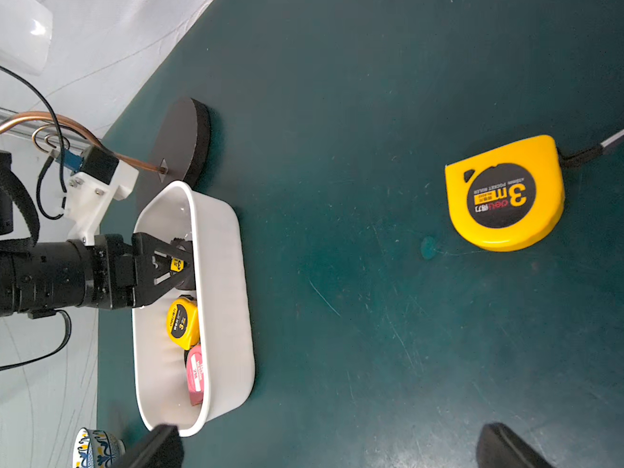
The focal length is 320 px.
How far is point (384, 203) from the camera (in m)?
0.257
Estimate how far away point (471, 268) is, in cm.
21.1
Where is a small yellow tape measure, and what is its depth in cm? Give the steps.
Location: (506, 190)
Endpoints: (493, 149), (523, 247)
Apparent span = sqrt((523 - 493)**2 + (247 - 149)**2) = 102 px
Actual span ~ 5.6 cm
Depth = focal length * actual span / apparent span = 320 * 5.6 / 102 = 17.6 cm
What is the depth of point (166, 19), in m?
0.508
